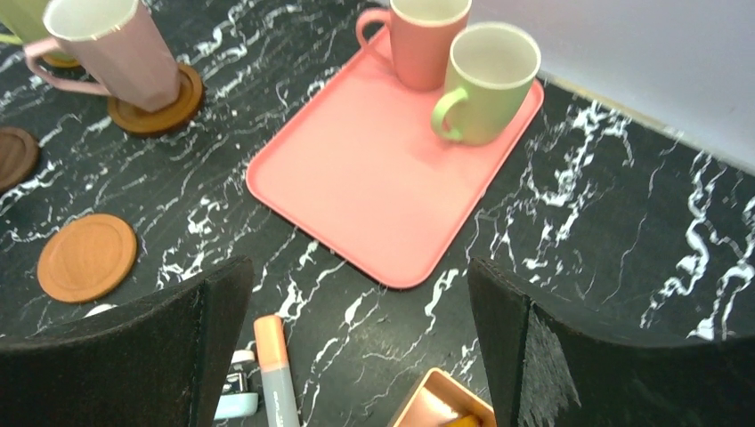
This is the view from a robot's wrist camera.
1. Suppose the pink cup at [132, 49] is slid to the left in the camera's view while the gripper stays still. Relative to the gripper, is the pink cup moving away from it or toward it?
away from it
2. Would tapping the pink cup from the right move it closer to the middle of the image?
no
